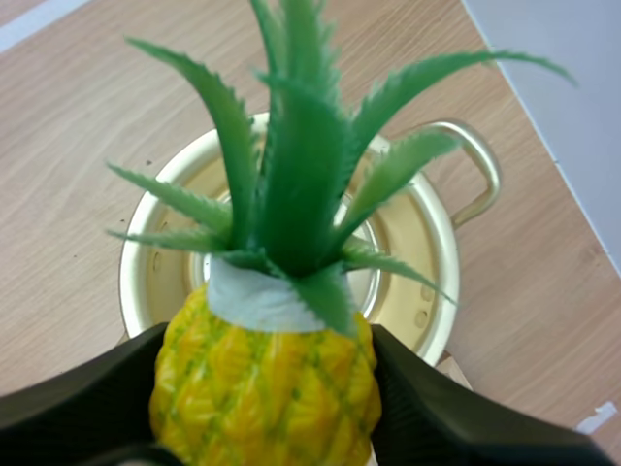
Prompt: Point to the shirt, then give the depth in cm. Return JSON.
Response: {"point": null, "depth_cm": null}

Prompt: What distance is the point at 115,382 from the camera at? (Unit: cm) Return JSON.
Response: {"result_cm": 8.5}

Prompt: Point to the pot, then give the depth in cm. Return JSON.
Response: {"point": [417, 244], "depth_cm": 19.6}

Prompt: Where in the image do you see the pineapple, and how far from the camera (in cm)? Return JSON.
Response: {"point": [267, 383], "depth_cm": 8.2}

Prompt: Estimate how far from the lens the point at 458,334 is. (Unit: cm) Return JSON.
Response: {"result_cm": 27.1}

